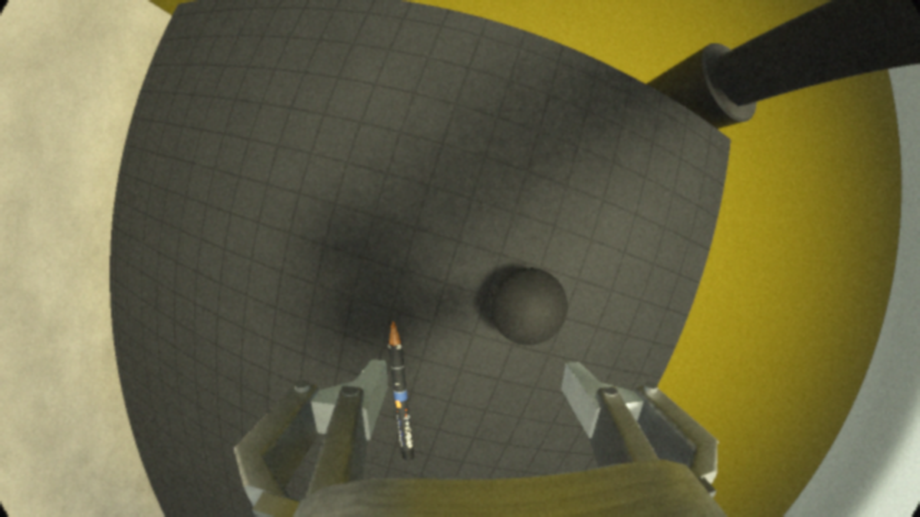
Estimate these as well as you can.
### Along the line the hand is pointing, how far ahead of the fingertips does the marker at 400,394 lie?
I'd say 13 centimeters.

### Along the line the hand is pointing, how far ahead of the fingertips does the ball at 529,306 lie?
I'd say 9 centimeters.

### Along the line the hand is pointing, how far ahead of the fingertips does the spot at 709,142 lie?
I'd say 15 centimeters.

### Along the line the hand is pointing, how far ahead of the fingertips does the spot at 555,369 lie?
I'd say 15 centimeters.

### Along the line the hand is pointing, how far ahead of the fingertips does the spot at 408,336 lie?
I'd say 15 centimeters.

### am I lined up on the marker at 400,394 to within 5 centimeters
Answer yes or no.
No

